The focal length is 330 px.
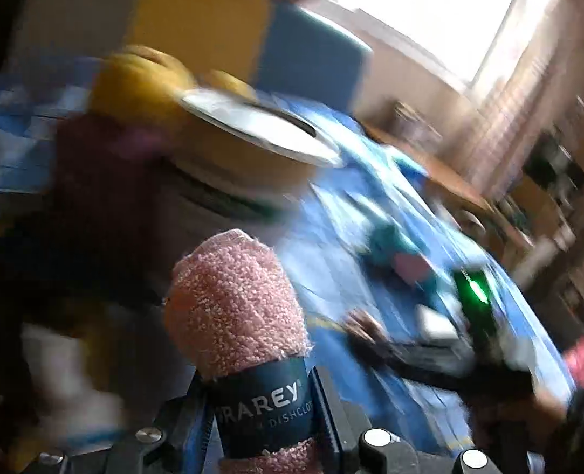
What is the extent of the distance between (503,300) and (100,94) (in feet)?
2.618

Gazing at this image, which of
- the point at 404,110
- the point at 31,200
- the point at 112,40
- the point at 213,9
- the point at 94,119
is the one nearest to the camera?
the point at 94,119

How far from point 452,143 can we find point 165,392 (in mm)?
1885

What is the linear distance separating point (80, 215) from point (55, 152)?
0.207ft

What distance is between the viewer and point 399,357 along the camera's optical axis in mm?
267

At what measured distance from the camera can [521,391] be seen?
0.190m

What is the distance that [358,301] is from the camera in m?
0.401

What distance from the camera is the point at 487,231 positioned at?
176.6cm

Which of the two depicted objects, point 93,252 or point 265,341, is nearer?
point 265,341

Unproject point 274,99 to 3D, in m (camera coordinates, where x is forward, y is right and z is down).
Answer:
(0.870, -0.041, -0.387)

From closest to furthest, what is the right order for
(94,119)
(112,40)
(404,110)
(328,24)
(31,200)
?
(94,119)
(31,200)
(112,40)
(328,24)
(404,110)

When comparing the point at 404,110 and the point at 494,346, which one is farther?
the point at 404,110

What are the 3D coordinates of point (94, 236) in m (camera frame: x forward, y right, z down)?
(0.252, -0.170, -0.005)

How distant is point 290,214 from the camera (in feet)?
0.827

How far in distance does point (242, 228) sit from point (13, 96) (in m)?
0.671

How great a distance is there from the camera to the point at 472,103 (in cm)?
157.3

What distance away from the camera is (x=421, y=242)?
0.631m

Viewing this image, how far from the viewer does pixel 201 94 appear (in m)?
0.251

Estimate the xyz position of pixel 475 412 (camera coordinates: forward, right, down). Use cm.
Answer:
(23.8, 17.4, 15.1)

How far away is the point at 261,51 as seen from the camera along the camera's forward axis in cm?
89.0

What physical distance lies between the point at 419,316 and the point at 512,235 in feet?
5.170

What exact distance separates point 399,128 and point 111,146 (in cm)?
147.0
